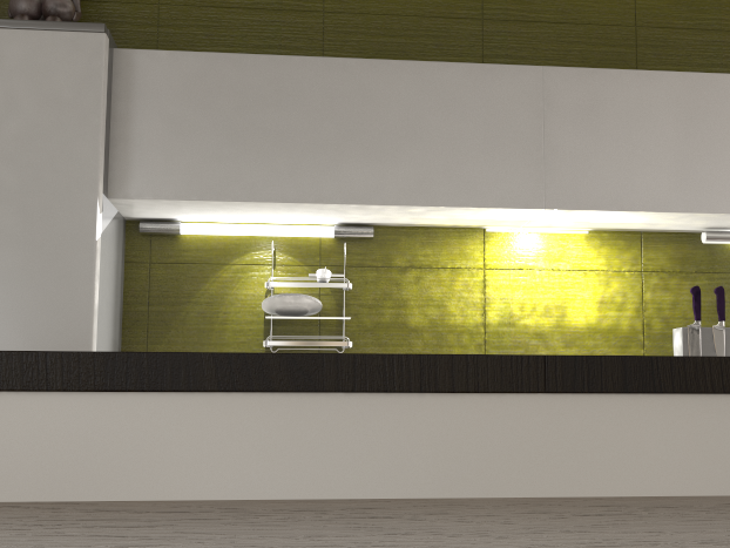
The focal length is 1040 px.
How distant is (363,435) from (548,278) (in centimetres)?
200

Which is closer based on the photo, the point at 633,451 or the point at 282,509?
the point at 633,451

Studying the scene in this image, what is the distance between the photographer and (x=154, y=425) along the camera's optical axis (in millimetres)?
1395

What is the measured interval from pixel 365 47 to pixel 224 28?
0.45 meters

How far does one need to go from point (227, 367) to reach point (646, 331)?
2200mm

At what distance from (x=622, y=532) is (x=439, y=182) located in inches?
60.2

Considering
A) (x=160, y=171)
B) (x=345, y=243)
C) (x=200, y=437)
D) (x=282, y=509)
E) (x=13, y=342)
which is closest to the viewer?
(x=200, y=437)

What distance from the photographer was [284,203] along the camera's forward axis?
2958mm

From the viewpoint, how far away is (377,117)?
2997 mm

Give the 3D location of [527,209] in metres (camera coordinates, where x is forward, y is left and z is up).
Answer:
(3.00, -0.47, 0.19)

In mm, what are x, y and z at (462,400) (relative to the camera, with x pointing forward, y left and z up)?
(1428, -135, -174)

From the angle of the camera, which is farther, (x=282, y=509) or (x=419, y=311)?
(x=419, y=311)

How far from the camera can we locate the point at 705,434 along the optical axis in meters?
1.45

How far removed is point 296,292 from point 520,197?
76cm

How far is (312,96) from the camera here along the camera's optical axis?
9.82 ft

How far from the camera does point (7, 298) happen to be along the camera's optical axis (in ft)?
8.96

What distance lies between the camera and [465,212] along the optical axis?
121 inches

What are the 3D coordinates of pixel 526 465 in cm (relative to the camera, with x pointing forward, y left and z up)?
(142, -22, -26)

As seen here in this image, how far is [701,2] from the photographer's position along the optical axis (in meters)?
3.47

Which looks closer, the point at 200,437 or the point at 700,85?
the point at 200,437

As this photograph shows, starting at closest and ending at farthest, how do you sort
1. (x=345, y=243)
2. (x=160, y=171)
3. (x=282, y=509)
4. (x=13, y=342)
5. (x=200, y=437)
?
(x=200, y=437), (x=282, y=509), (x=13, y=342), (x=160, y=171), (x=345, y=243)

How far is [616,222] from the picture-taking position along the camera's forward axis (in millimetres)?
3199

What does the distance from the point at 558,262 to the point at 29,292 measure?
1.60m
